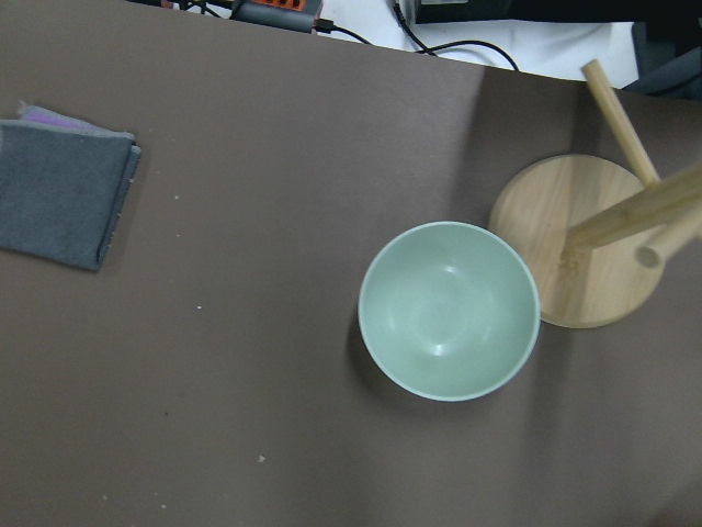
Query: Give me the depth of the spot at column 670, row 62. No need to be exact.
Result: 21 inches
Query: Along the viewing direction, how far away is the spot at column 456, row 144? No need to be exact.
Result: 18 inches
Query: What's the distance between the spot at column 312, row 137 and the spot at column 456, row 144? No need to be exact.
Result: 5 inches
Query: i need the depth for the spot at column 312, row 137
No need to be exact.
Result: 18 inches
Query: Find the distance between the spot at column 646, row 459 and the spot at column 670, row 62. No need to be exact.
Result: 16 inches
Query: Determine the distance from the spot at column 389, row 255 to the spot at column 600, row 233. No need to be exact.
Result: 6 inches
